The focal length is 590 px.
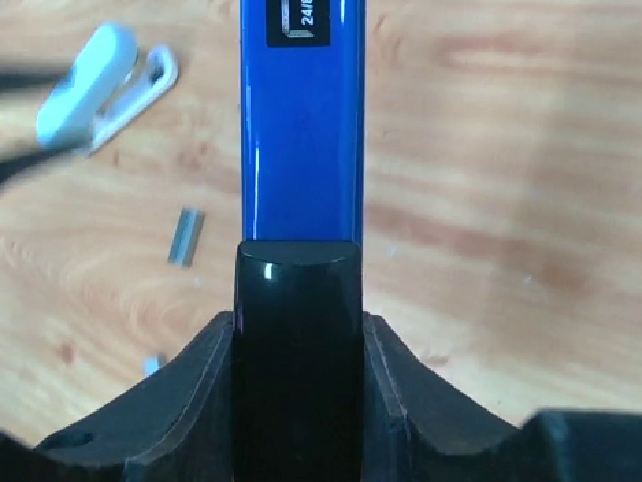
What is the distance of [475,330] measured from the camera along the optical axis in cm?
28.3

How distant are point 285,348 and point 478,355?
181mm

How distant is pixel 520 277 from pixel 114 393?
0.267 meters

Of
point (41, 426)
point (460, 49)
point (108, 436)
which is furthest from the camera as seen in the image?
point (41, 426)

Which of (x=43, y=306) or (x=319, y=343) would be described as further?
(x=43, y=306)

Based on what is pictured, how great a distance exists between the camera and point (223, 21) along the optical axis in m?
0.384

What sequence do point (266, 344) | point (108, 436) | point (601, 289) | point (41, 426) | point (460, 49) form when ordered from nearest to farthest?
point (108, 436), point (266, 344), point (601, 289), point (460, 49), point (41, 426)

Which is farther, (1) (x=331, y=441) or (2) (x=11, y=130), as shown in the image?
(2) (x=11, y=130)

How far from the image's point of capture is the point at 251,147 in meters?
0.128

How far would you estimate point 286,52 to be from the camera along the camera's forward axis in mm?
128

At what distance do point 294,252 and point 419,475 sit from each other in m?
0.068

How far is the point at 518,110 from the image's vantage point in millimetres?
290

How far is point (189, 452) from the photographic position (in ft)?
0.268

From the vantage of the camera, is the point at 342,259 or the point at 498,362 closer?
the point at 342,259

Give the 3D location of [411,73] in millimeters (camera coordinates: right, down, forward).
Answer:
(48, -89, 318)

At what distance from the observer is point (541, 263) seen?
0.902 feet

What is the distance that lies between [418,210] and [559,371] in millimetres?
102

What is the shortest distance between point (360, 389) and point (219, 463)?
3.4cm

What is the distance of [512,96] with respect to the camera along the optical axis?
0.958 ft

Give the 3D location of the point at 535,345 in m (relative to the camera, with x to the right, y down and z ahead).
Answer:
(0.098, 0.048, 0.270)

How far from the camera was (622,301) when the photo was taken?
258mm

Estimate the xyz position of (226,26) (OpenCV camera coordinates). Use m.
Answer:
(-0.062, -0.139, 0.383)
